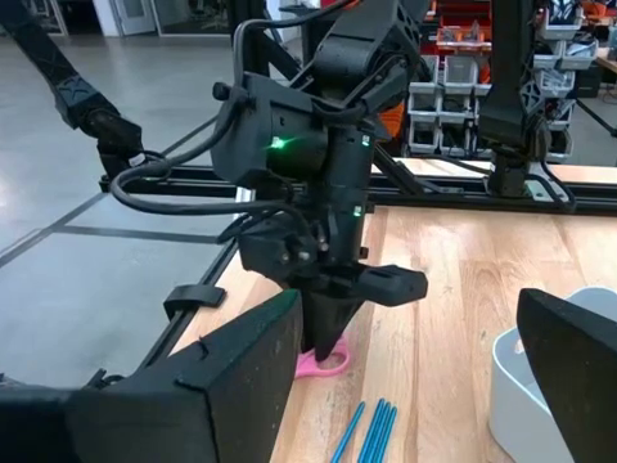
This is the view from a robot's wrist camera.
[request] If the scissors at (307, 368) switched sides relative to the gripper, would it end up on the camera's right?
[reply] yes
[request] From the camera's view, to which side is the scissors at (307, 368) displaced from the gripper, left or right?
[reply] left
